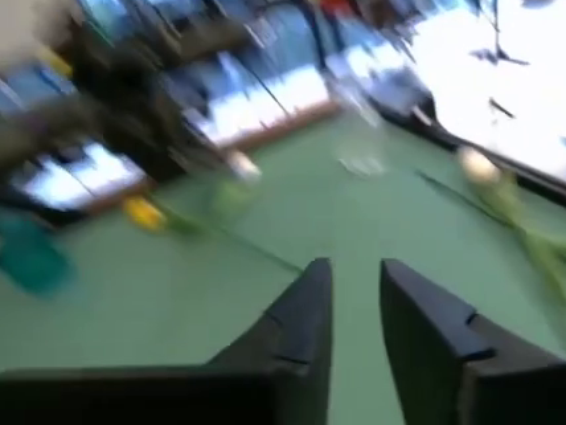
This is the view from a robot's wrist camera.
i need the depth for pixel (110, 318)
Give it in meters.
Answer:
0.494
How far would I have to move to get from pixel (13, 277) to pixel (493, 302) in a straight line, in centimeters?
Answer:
57.4
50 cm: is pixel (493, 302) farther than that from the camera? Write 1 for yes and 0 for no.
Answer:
0
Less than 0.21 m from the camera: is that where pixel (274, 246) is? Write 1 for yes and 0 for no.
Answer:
0
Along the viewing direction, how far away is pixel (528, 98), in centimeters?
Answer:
249.6
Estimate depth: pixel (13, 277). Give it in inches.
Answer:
23.0
